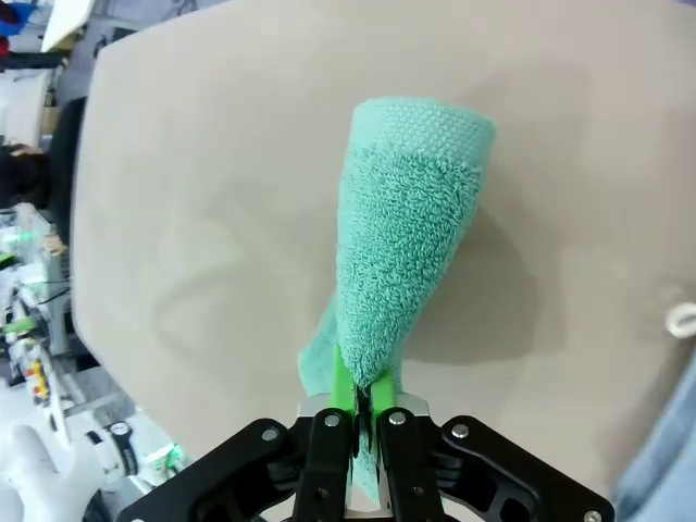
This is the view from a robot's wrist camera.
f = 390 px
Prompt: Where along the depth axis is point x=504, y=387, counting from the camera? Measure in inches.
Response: Looks like 10 inches.

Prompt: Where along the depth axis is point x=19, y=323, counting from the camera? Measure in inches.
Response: Looks like 59 inches.

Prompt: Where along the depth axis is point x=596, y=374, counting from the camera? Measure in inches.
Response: Looks like 8 inches.

